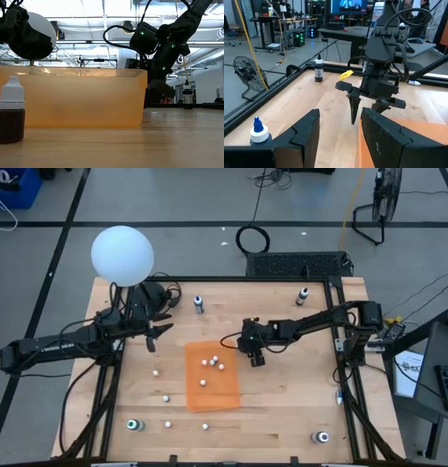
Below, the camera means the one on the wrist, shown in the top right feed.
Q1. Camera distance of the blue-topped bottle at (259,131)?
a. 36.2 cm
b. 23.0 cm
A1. b.

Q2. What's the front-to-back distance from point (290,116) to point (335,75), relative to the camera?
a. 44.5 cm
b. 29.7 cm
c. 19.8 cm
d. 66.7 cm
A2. b.

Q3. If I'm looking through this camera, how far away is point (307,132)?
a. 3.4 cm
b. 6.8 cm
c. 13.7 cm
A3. b.

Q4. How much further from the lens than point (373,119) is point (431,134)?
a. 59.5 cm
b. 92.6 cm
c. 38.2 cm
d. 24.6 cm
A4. d.

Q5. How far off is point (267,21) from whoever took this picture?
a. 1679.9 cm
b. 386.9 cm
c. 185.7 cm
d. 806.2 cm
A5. b.

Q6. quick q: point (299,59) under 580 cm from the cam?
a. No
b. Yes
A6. b.

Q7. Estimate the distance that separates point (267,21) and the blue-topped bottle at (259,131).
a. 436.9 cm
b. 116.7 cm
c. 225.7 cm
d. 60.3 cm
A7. a.

